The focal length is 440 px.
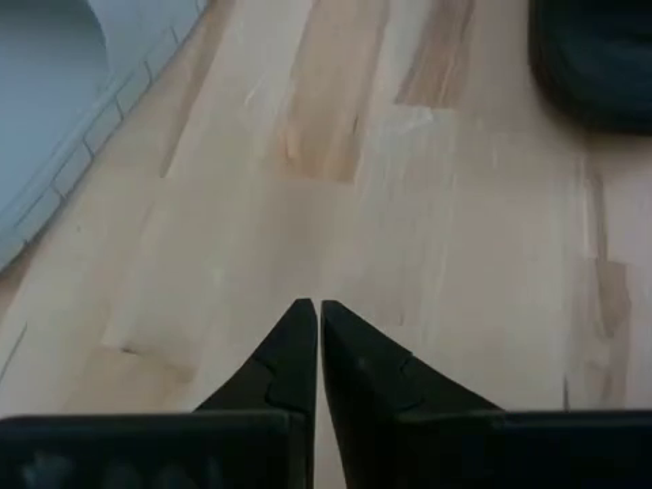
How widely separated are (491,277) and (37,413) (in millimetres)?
184

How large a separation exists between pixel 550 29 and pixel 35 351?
258 mm

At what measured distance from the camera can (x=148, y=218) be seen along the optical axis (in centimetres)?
19.4

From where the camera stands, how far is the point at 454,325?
6.82 inches

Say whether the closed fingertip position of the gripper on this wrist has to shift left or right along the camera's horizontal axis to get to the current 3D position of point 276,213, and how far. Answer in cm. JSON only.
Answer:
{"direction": "left", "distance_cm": 2.2}

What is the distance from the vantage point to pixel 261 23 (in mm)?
242

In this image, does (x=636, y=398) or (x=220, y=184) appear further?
(x=220, y=184)

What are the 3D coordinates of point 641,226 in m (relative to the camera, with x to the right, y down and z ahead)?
(0.126, -0.007, 0.189)

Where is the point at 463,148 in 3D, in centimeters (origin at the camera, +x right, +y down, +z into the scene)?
(6.1, -4.3, 20.5)

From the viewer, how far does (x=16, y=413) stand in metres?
0.16

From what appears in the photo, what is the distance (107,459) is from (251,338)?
0.458ft

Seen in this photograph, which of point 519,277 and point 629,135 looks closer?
point 519,277

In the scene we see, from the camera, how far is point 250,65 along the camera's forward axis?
9.04 inches

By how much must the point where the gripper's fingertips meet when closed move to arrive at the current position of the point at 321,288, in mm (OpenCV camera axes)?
(-3, 0, 70)

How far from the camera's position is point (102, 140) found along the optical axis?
0.680ft

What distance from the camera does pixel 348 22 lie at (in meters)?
0.24

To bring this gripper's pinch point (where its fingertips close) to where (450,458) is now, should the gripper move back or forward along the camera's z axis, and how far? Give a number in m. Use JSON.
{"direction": "back", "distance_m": 0.068}

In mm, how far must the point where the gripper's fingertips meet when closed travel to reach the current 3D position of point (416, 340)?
72

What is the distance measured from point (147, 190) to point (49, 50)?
0.08 metres

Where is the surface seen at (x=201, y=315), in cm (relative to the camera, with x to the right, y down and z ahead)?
(-5.0, 2.9, 17.5)

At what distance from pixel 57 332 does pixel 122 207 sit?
0.06 meters

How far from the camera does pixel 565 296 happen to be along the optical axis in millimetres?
177

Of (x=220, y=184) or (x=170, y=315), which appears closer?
(x=170, y=315)

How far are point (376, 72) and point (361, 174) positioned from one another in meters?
0.06

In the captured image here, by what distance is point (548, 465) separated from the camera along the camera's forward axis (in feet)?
0.12
